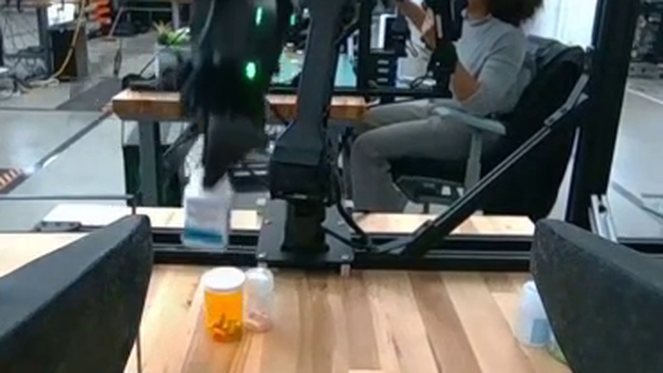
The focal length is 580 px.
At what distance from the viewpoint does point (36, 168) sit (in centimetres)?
337.8

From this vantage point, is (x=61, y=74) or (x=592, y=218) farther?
(x=61, y=74)

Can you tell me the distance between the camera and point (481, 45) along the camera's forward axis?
1.803 meters

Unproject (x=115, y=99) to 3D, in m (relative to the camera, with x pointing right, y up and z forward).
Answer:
(-0.701, 0.284, 1.822)

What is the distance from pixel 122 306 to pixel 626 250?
80 millimetres

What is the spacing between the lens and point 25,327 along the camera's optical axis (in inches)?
2.56

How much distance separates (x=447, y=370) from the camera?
627 mm

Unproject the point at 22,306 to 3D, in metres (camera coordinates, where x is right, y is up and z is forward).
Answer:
(-0.037, -0.014, 0.068)

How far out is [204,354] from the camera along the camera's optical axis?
631 millimetres

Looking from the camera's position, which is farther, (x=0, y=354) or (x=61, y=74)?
(x=61, y=74)

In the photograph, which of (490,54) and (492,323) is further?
(490,54)

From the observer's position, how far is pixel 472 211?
80.3 cm

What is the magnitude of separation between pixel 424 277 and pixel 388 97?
4.076 feet

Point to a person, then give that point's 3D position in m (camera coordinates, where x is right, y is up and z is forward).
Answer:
[486, 54], at (0.480, 0.412, 1.793)

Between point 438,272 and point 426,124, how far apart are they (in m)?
1.129

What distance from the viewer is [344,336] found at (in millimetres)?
675

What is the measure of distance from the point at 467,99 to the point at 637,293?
1827mm

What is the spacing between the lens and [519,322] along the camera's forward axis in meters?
0.693
